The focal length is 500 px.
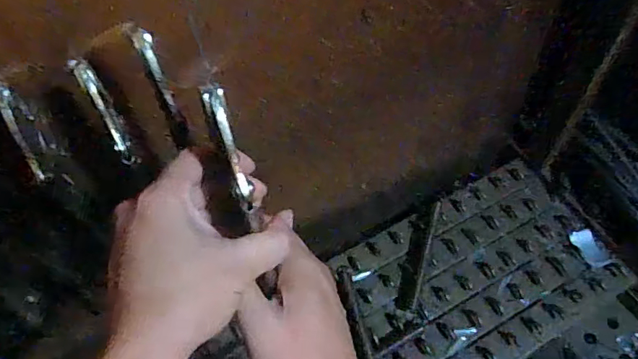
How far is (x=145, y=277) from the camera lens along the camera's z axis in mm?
276

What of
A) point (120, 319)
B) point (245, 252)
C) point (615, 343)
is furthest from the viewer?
point (615, 343)

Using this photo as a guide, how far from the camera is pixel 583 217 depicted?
2.819ft

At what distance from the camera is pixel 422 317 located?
2.525 feet

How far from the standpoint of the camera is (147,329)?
0.887 feet

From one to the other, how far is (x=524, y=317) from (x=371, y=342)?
253mm

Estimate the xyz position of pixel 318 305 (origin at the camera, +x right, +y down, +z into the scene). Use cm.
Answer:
(0.0, 8.5, 33.5)

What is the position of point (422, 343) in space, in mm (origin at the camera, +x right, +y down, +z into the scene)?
(158, 250, 752)

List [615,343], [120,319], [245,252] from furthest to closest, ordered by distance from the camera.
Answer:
1. [615,343]
2. [245,252]
3. [120,319]

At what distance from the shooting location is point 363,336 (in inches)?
29.53

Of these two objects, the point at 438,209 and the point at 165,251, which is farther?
the point at 438,209

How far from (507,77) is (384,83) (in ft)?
0.720

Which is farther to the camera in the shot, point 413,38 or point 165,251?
point 413,38

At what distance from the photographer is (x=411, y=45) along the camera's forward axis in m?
0.871

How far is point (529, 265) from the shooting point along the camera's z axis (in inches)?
32.61

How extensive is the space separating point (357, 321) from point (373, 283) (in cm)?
7.3

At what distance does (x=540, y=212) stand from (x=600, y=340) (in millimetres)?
228

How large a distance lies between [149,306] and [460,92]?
753mm

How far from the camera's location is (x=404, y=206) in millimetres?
871

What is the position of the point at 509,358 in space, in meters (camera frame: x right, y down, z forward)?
(0.292, 0.275, 0.754)

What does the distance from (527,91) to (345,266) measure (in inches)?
17.54

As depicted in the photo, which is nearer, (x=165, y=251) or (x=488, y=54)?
(x=165, y=251)

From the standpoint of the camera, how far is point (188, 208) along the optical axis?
29.3cm
